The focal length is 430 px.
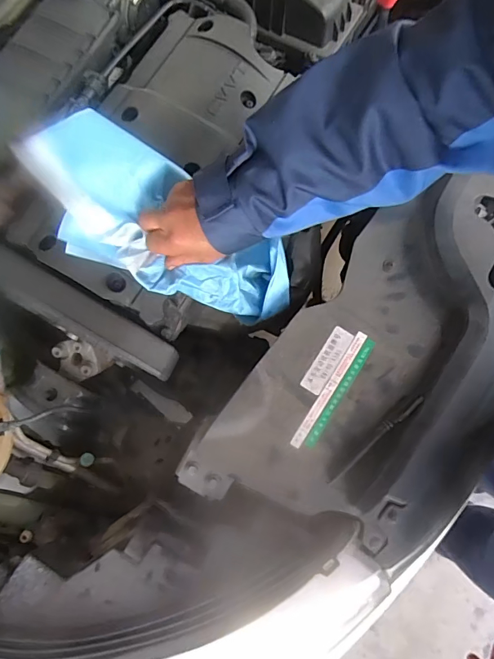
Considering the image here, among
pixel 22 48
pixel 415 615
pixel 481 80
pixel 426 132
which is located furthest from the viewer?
pixel 415 615

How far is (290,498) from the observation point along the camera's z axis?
0.46 meters

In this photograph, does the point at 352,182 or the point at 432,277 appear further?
the point at 432,277

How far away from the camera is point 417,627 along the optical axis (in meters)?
1.14

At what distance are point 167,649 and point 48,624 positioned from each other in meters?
0.12

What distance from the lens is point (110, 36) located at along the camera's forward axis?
571 mm

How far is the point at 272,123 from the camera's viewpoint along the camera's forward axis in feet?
1.22

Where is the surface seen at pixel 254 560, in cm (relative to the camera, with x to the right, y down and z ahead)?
(0.8, 24.6, 45.4)

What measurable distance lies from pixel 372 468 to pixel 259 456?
0.401 ft

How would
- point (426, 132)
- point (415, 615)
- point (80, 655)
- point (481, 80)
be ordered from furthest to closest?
point (415, 615)
point (80, 655)
point (426, 132)
point (481, 80)

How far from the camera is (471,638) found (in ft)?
3.64

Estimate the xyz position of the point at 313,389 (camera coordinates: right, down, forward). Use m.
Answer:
(0.074, 0.068, 0.478)

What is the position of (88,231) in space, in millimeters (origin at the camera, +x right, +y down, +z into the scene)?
(-172, -105, 461)

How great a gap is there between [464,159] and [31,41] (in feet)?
1.75

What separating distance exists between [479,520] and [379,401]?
0.64 m

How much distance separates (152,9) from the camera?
59.5 cm

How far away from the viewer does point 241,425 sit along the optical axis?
0.47m

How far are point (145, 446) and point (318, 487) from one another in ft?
1.08

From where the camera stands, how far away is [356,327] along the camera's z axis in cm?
49.3

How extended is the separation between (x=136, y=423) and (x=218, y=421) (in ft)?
0.83

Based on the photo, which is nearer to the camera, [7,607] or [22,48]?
[7,607]

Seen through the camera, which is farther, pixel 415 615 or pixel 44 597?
pixel 415 615

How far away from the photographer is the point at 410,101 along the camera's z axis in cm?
31.5
